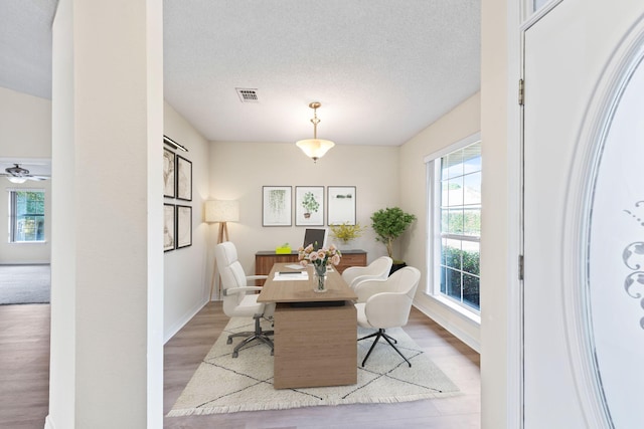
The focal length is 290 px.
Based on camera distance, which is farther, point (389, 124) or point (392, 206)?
point (392, 206)

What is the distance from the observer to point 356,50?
222 cm

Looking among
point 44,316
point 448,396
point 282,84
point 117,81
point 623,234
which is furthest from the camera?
point 44,316

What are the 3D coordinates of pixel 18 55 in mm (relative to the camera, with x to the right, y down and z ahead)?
(-2388, -1251, 2303)

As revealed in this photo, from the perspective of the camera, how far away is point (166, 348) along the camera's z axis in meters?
3.01

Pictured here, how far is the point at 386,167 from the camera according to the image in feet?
17.1

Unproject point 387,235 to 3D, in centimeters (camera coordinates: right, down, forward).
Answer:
(105, 34, 466)

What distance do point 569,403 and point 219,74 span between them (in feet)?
9.87

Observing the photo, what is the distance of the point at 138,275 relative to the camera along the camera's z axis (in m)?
1.08

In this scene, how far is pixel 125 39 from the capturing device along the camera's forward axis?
107cm

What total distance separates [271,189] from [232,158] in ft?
2.68

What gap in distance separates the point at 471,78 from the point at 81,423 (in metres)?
3.42

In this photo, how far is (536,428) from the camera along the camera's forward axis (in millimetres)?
1042

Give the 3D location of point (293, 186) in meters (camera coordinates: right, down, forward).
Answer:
(-0.49, -0.48, 5.03)

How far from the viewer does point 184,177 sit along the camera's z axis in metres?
3.77

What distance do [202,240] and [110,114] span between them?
373 cm

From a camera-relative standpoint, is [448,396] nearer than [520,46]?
No

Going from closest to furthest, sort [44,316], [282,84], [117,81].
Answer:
[117,81]
[282,84]
[44,316]

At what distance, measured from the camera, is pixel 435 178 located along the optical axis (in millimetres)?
4102

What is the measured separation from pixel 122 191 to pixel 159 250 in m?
0.26

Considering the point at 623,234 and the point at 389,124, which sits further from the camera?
the point at 389,124

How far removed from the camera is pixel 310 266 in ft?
12.4

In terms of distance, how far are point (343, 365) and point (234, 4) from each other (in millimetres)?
2601
